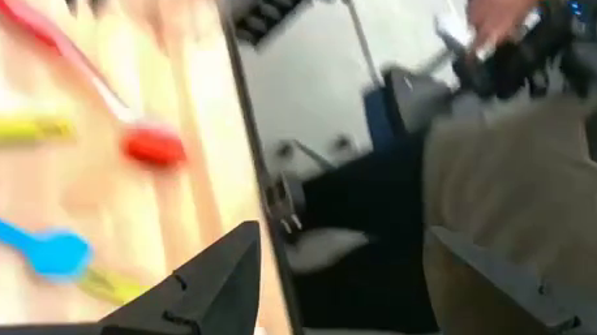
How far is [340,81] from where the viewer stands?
2.149m

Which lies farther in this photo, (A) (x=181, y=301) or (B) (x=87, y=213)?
(B) (x=87, y=213)

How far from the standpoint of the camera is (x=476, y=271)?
78 mm

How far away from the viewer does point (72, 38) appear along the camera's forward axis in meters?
0.477

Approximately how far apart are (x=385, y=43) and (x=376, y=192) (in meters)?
1.988

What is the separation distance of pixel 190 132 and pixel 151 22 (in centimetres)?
16.0

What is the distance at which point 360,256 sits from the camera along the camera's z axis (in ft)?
2.616

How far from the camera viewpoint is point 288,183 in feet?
1.733

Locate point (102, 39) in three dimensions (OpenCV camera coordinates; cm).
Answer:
(-23.1, -15.0, 50.2)

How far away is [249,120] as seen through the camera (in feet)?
1.983

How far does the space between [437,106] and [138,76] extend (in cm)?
117.9

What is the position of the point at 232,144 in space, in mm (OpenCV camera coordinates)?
(-87, -31, 567)

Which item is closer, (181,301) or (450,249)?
(181,301)

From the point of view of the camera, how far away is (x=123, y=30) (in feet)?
1.720

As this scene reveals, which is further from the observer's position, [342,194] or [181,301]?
[342,194]

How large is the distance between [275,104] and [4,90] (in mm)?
1400

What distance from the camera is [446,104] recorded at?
1.525 meters
